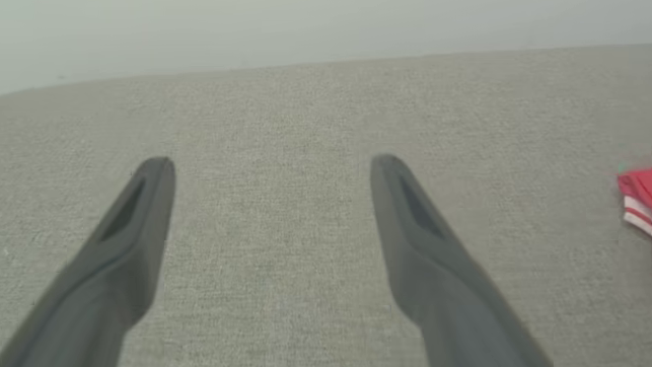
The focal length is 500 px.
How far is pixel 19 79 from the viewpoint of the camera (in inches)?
26.34

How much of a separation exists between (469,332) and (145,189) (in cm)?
6.0

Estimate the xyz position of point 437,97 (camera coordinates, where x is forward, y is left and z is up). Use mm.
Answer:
(388, -87, 68)

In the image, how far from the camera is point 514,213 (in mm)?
279

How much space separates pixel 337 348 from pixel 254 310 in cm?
4.3

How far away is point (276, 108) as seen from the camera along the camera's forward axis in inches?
15.38

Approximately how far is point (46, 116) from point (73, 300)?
0.41 meters

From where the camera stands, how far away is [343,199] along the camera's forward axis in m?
0.29

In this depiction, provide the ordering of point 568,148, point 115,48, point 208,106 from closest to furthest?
point 568,148 < point 208,106 < point 115,48

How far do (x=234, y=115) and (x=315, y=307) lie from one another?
197 mm

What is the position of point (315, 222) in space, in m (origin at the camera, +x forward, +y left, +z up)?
(0.280, 0.005, -0.021)

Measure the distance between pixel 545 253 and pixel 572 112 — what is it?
0.489 feet

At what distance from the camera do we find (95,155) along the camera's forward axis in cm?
35.3

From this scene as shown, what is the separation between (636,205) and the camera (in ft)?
0.89

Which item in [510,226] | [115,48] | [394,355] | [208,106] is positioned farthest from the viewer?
[115,48]

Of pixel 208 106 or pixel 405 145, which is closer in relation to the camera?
pixel 405 145

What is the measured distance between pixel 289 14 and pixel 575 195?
437 mm

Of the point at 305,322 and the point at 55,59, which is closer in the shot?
the point at 305,322

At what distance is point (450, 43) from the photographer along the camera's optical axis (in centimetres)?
64.1

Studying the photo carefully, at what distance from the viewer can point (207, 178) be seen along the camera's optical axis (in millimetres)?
318

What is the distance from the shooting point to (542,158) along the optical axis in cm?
31.3

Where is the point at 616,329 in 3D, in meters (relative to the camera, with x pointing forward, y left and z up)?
(0.224, -0.124, -0.062)

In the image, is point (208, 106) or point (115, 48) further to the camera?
point (115, 48)
